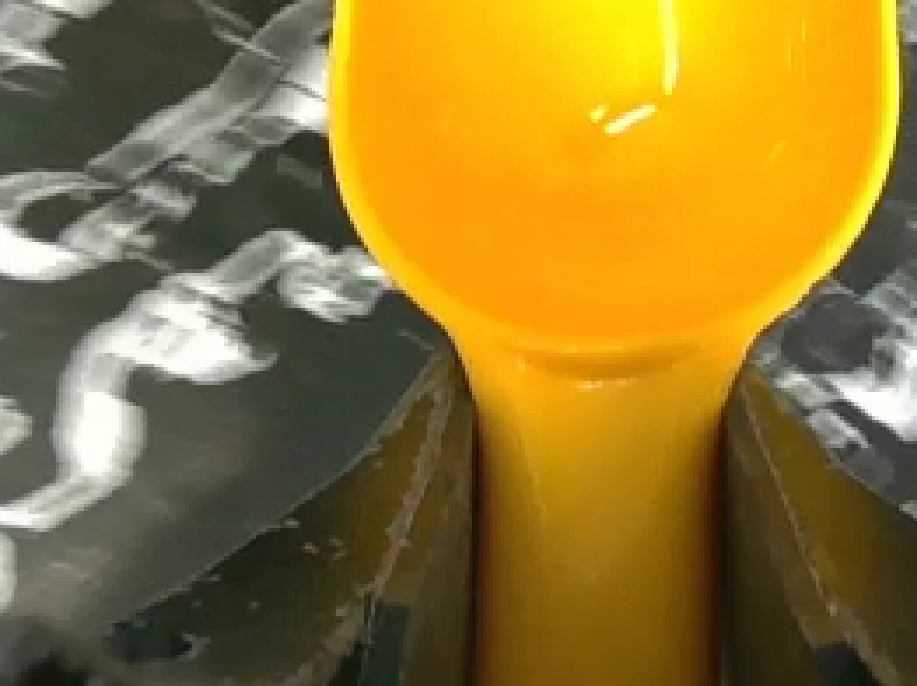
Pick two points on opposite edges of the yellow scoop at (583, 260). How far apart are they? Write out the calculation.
True size ≈ 3.8 cm
Edge pixels: (383, 260), (834, 260)
Size in the image = 834 − 383 = 451 px
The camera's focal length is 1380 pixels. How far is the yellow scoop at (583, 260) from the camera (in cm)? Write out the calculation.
Distance from the camera = focal length × true size ÷ size in the image = 1380 × 3.8 ÷ 451 = 11.6 cm
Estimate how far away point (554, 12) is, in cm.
12.0
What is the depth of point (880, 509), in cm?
10.0
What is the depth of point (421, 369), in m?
0.322
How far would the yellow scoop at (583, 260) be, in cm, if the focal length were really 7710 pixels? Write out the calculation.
Distance from the camera = focal length × true size ÷ size in the image = 7710 × 3.8 ÷ 451 = 65.0 cm
